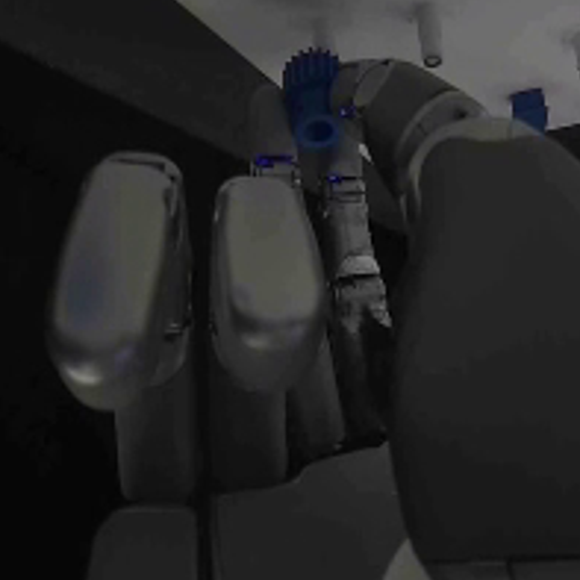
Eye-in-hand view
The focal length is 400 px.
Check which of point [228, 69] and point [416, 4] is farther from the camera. point [228, 69]
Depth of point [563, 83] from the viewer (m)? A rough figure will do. 0.16 metres
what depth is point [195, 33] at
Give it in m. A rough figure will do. 0.14 metres
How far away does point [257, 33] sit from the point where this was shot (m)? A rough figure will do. 0.14 metres
